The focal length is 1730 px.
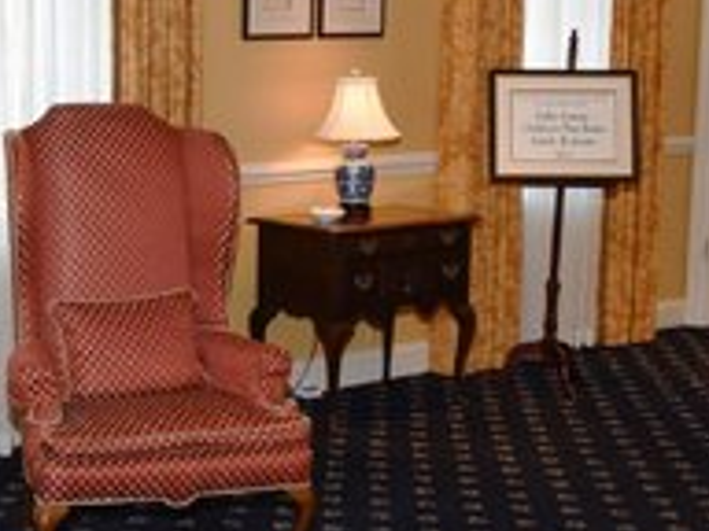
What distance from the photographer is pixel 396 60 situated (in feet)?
24.7

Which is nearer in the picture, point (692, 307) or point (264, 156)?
point (264, 156)

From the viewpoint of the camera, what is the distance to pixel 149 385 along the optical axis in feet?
16.7

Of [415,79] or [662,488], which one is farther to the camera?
[415,79]

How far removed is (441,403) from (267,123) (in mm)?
1354

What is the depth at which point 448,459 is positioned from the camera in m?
6.26

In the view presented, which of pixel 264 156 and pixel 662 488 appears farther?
pixel 264 156

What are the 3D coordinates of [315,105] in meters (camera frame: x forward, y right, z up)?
(7.21, -0.16, 0.67)

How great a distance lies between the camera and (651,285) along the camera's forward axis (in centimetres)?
867

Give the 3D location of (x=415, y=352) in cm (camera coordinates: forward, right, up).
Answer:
(774, 26, -38)

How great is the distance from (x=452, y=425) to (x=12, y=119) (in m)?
2.09

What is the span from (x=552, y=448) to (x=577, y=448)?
94mm

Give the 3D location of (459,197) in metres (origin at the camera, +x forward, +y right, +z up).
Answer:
(7.76, 0.46, 0.30)

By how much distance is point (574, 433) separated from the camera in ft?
22.1

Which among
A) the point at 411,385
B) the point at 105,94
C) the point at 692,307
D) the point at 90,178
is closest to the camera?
the point at 90,178

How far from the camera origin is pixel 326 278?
6.67 m

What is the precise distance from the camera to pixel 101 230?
5228 mm

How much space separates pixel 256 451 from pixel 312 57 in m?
2.71

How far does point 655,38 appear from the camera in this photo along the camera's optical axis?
8.45 metres

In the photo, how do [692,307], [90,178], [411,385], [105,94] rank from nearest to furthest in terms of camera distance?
[90,178], [105,94], [411,385], [692,307]

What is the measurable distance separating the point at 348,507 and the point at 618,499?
35.4 inches

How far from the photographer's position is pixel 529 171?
7.46m

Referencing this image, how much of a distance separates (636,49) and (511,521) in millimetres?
3507
